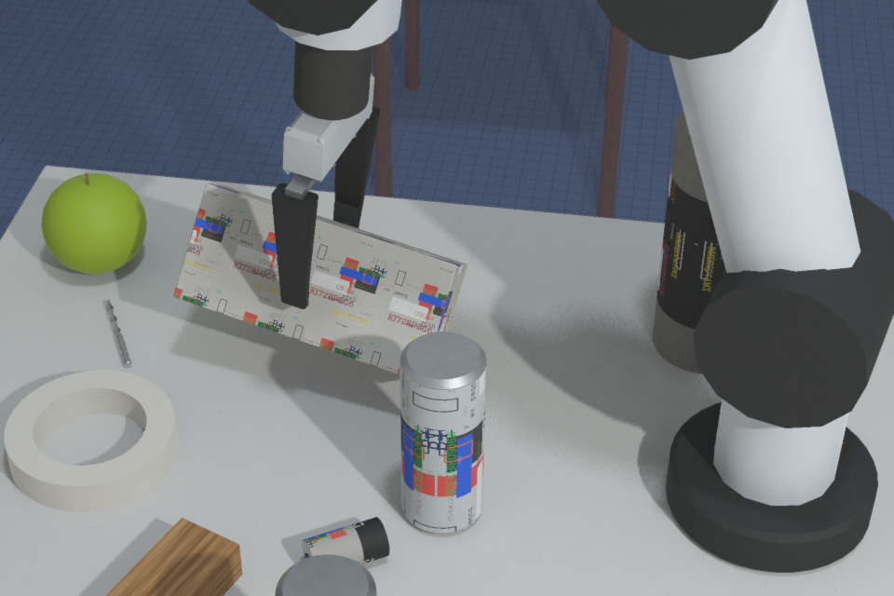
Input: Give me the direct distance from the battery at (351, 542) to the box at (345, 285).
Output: 0.190m
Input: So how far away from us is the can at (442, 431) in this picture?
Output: 0.997m
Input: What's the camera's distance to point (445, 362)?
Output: 0.988m
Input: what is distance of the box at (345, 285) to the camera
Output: 1.121m
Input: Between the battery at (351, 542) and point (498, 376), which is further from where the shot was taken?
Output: point (498, 376)
